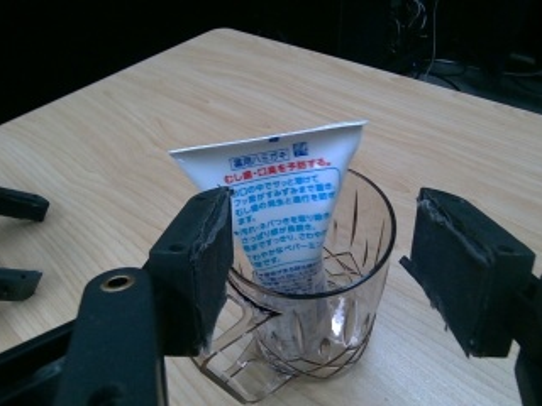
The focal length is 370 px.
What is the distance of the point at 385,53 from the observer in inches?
61.01

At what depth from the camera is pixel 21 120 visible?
0.455 meters

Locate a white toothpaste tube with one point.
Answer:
(283,210)

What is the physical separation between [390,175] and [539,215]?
4.61 inches

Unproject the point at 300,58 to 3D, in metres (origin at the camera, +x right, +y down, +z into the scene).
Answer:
(0.041, -0.197, 0.499)

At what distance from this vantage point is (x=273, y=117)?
40.1 cm

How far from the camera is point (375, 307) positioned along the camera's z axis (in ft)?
0.543

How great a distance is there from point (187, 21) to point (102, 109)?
0.633 meters

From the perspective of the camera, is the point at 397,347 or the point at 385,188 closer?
the point at 397,347

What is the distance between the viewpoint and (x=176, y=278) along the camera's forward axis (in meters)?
0.073

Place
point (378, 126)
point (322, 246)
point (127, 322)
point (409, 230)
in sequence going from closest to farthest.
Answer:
point (127, 322), point (322, 246), point (409, 230), point (378, 126)

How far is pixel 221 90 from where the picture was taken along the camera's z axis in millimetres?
457

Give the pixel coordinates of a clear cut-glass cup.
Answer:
[317,296]

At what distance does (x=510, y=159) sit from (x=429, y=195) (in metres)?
0.280

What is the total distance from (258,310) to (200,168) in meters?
0.069

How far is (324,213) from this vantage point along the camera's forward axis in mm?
124

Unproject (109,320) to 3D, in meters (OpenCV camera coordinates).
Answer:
(-0.026, 0.019, 0.060)

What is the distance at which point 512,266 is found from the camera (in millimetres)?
68

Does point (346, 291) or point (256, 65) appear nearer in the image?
point (346, 291)
